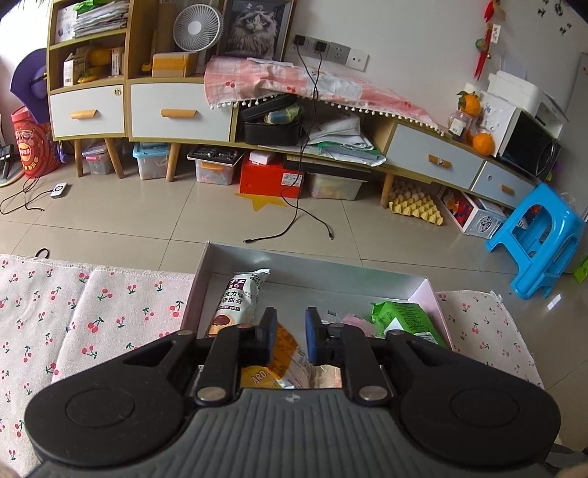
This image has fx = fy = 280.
Quick one: the orange pack at (285, 353) or pixel (302, 305), which is farther out from the camera?
Pixel (302, 305)
Estimate the real-world distance between pixel (302, 305) and the orange pack at (285, 353). Spell it out.
Eighty-eight millimetres
What's the camera's distance to pixel (431, 281)? Spell it out.
Eight hundred fifty-four millimetres
Give me the depth of pixel (312, 301). Spell it out.
Two hundred eighty-six millimetres
Where along the depth axis is the cherry-print cloth at (74, 305), counting from the camera? Spell it out.
Two hundred eleven millimetres
